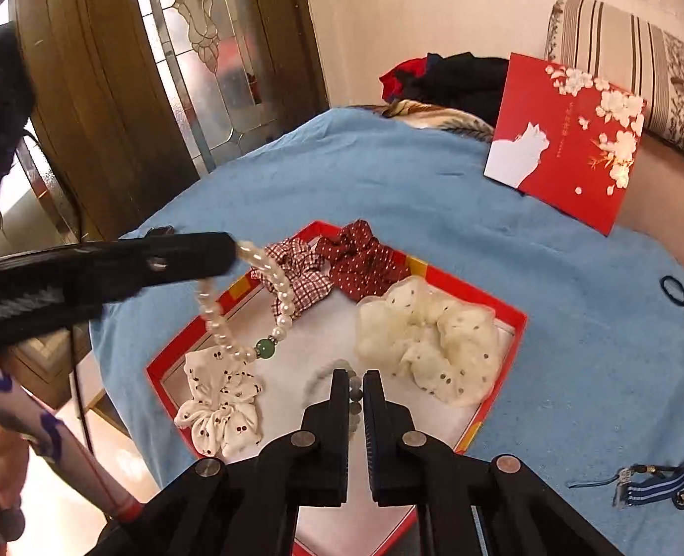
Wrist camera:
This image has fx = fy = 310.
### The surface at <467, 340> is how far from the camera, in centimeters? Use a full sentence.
Seen from the camera, the surface at <467, 340> lies at a depth of 22.3 cm.

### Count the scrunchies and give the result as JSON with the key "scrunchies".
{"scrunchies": 4}

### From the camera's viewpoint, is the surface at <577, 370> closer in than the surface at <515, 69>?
yep

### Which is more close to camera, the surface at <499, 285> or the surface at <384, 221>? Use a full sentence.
When the surface at <499, 285> and the surface at <384, 221> are compared by distance to the camera, the closer is the surface at <499, 285>.

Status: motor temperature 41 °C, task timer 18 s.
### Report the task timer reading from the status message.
The task timer reads 18 s.

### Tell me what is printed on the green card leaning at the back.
The card is red, with white flowers.

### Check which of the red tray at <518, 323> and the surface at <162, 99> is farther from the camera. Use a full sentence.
In this photo, of the red tray at <518, 323> and the surface at <162, 99>, the more distant one is the surface at <162, 99>.

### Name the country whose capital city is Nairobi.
Nairobi is the capital of Kenya.

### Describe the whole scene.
A shallow red-rimmed box with a white inside sits on a blue cloth, holding hair scrunchies and a bracelet. Dark gripper jaws reach in from the bottom, while another dark gripper on the left holds a pearl-like bracelet. A red card with white flowers, a striped cushion and some dark and red fabric are in the background.

